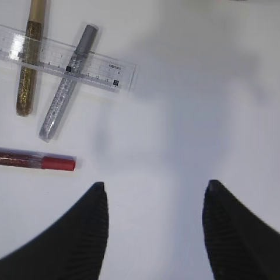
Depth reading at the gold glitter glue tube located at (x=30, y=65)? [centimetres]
About 30.4 centimetres from the camera.
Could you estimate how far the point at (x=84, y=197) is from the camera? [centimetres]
It's roughly 10.3 centimetres from the lens.
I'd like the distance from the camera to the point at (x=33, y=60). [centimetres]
The camera is 30.5 centimetres from the point at (x=33, y=60).
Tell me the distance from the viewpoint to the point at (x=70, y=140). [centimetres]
Around 32.1 centimetres.
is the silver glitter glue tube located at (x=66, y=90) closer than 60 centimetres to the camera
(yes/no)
Yes
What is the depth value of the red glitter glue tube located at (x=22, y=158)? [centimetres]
Looks like 31.4 centimetres.
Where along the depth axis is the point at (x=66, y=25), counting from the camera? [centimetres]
30.9 centimetres, roughly.
